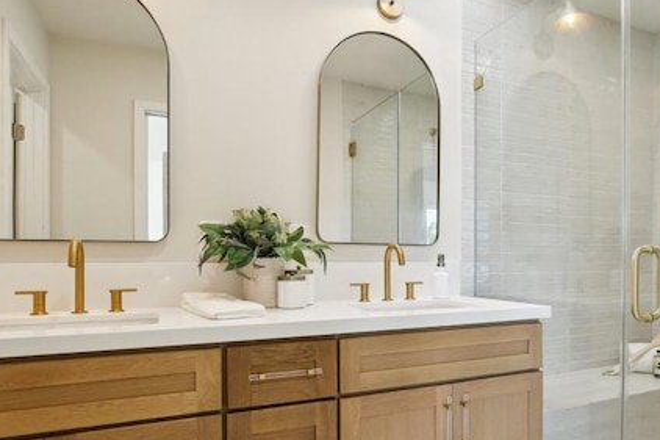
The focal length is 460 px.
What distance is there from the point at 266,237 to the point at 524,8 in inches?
65.4

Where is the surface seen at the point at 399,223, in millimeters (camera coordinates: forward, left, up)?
(2041, -322, -18)

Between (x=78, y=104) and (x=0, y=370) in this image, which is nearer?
(x=0, y=370)

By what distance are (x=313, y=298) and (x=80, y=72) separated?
3.67 ft

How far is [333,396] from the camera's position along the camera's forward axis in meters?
1.29

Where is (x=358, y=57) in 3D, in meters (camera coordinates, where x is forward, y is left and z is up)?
(2.04, -0.14, 0.70)

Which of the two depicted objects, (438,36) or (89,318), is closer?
(89,318)

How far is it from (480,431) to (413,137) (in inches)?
50.3

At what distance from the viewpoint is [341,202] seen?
1945mm

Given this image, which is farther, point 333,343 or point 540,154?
point 540,154

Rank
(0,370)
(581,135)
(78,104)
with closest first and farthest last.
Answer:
1. (0,370)
2. (78,104)
3. (581,135)

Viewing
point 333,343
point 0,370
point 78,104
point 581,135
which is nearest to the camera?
point 0,370

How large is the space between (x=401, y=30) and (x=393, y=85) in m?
0.26

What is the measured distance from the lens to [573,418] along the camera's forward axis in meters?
1.78

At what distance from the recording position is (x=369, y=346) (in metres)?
1.34

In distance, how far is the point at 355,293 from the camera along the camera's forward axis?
1924mm

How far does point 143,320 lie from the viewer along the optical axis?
1.49m

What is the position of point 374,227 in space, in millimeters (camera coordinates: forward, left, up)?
(1992, -203, -38)

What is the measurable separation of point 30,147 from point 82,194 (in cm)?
21

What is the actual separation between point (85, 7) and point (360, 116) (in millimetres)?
1052

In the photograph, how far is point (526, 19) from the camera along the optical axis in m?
2.14

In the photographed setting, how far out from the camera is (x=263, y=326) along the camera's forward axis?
4.04 feet

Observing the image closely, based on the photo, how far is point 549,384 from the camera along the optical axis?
189 cm
